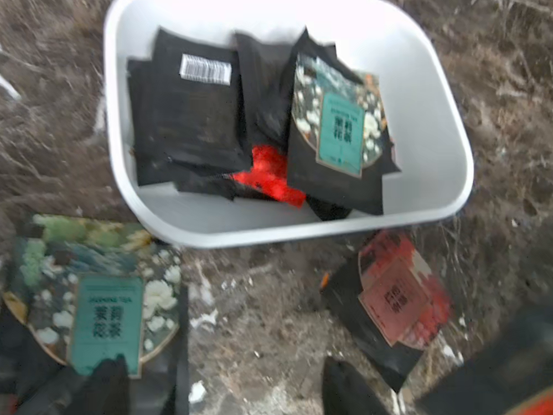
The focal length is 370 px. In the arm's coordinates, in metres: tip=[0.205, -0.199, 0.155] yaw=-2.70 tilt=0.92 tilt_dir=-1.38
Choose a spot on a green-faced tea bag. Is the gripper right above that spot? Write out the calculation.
Green-faced tea bag: at (93, 297)
Where the gripper would land: (162, 357)
Gap right in the image ≈ -0.039 m
Gap up in the image ≈ 0.027 m
Image right, in the arm's axes = (cos(yaw), sin(yaw)) = (cos(-2.70), sin(-2.70)) = (-0.904, -0.427)
Image up, in the arm's axes = (-sin(yaw), cos(yaw)) = (0.427, -0.904)
Move = gap right × image right + gap up × image up = -0.039 × (-0.904, -0.427) + 0.027 × (0.427, -0.904) = (0.047, -0.008) m
Target = tip + move = (0.205, -0.199) + (0.047, -0.008) = (0.252, -0.207) m
Distance to move = √(0.047² + (-0.008)²) = 0.048 m
Lined up (within 0.02 m)? 0.048 ≥ 0.02, so no
